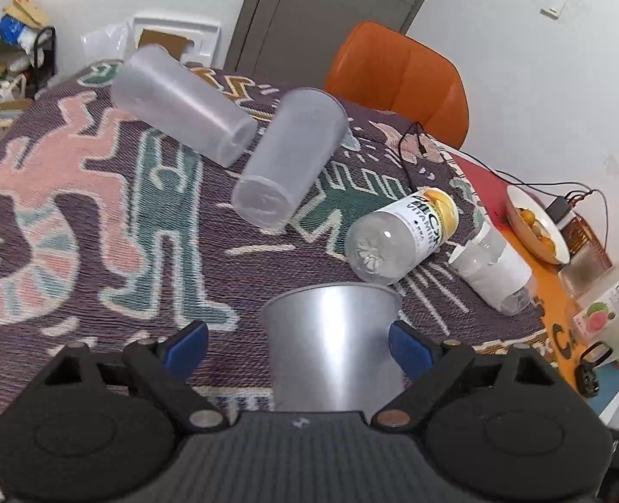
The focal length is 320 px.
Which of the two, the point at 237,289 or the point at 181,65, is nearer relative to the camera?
the point at 237,289

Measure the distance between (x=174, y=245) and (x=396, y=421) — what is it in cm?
20.3

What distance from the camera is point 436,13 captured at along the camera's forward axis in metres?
1.16

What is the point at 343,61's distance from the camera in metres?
0.62

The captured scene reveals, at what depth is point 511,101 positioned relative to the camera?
87.5cm

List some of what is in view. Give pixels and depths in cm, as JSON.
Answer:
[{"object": "patterned blanket", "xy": [88, 229], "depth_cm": 19.7}, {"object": "yellow label", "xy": [428, 220], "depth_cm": 26.2}, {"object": "orange chair", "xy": [398, 74], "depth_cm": 73.9}, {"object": "frosted grey plastic cup", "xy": [332, 349], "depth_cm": 14.2}, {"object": "white label", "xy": [493, 267], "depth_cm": 29.2}]

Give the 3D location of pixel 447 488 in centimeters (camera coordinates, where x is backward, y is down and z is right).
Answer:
(-3.8, 3.9, 2.3)

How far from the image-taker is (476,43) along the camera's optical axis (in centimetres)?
97.9

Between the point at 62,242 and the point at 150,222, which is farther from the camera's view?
the point at 150,222

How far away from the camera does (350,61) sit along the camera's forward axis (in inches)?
24.98

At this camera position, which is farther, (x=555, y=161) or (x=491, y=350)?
(x=555, y=161)

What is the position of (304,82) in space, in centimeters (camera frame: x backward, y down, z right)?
(-157.2, -91.6, -2.0)

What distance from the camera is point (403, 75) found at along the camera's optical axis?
0.75 metres

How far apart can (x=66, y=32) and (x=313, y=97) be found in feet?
5.49

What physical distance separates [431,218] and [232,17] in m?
1.53

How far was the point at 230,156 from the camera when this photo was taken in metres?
0.28

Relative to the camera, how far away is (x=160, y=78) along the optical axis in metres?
0.25

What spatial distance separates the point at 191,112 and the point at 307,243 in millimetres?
160
